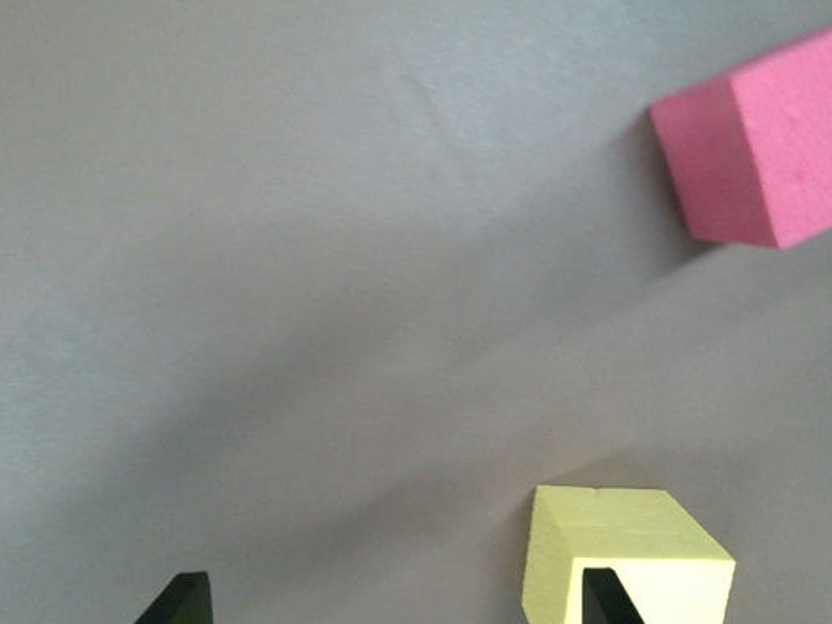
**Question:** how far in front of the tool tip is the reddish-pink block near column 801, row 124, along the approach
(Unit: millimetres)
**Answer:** 49 mm

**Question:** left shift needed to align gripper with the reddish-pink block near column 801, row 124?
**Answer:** no

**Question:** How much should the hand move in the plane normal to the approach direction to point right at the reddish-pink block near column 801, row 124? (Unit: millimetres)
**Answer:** right 127 mm, then up 127 mm

